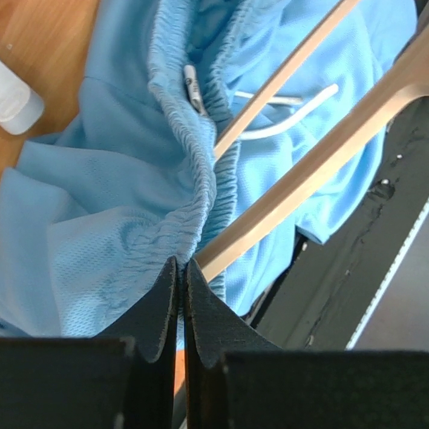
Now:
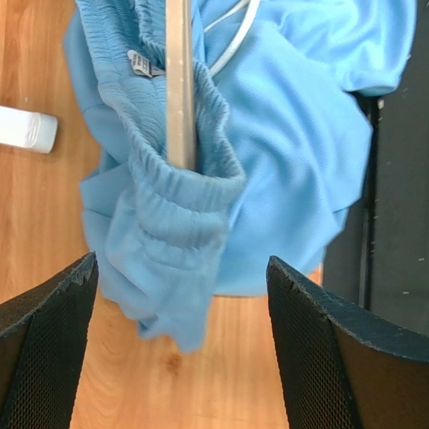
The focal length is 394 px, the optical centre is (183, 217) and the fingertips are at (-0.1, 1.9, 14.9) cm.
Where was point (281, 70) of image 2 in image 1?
[274, 183]
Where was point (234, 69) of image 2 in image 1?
[244, 159]
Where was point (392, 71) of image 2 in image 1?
[328, 229]
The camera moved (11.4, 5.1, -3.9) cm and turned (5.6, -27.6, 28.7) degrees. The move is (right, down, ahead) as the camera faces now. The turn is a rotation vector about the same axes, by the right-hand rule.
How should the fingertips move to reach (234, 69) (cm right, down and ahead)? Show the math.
In image 1: (244, 159)
Lens distortion: small
With the camera's turn undone = (244, 159) rotated by (-5.6, 27.6, -28.7) degrees = (425, 111)
Shift in x = 425 - 234 = 191 px
Pixels from centre = 425 - 183 = 242 px
Depth = (focal length · move right - pixels from centre · move ahead) / shift = (394 · 11.4 - 242 · (-3.9)) / 191 = (4491.6 - (-943.8)) / 191 = 5435.4 / 191 = 28.5 cm
Right of the camera = (x - centre x) · depth / focal length = (234 - 183) · 28.5 / 394 = 3.7 cm
Down from the camera = (y - centre y) · depth / focal length = (69 - 217) · 28.5 / 394 = -10.7 cm
Offset = (right, down, depth) - fingertips = (3.7, -10.7, 28.5) - (-0.1, 1.9, 14.9) = (3.8, -12.6, 13.6) cm
Would the fingertips close on that exact spot? no
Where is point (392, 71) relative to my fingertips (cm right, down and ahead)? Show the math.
In image 1: (328, 229)
Lens distortion: small
With the camera's turn undone = (328, 229) rotated by (-5.6, 27.6, -28.7) degrees = (598, 121)
Shift in x = 598 - 392 = 206 px
Pixels from centre = 598 - 183 = 415 px
Depth = (focal length · move right - pixels from centre · move ahead) / shift = (394 · 11.4 - 415 · (-3.9)) / 206 = (4491.6 - (-1618.5)) / 206 = 6110.1 / 206 = 29.7 cm
Right of the camera ≈ 15.9 cm
Down from the camera ≈ -11.2 cm
Offset = (right, down, depth) - fingertips = (15.9, -11.2, 29.7) - (-0.1, 1.9, 14.9) = (16.0, -13.1, 14.8) cm
Would the fingertips close on that exact spot? no
